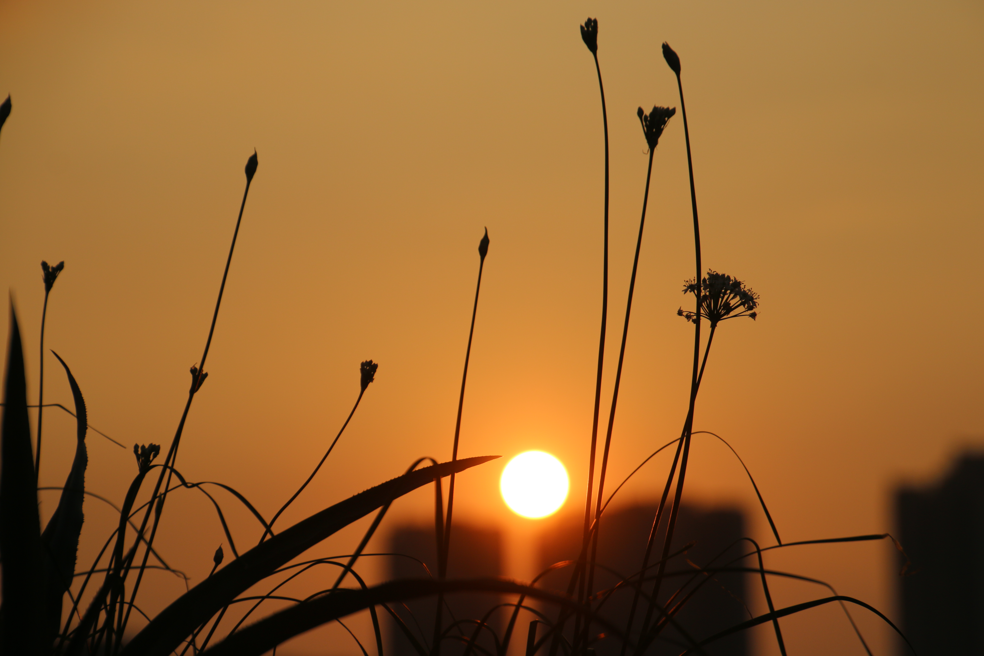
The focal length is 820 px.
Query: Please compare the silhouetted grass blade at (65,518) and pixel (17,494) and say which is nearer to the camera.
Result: pixel (17,494)
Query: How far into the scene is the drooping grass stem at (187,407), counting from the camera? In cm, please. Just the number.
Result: 48.4
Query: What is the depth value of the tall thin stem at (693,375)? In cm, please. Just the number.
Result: 43.0
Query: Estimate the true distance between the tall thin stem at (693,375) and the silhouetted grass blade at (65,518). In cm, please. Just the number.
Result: 34.6
